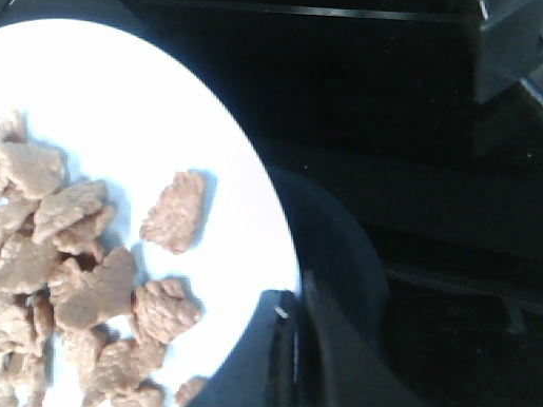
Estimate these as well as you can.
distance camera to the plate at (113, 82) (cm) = 13
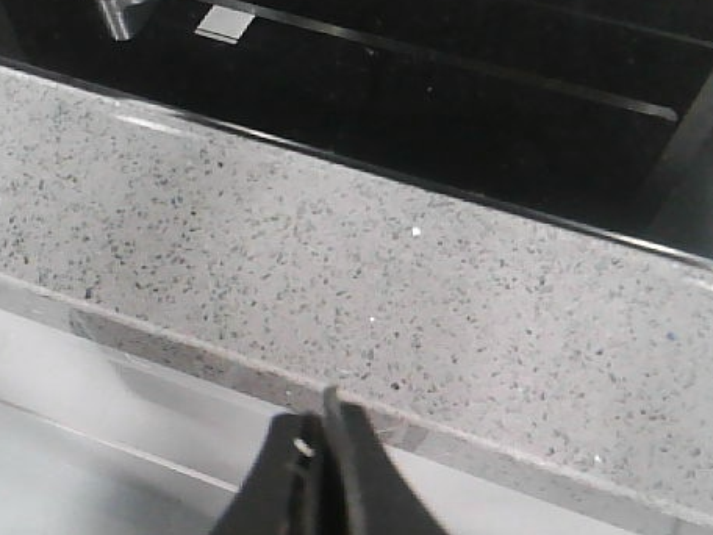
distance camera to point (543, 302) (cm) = 27
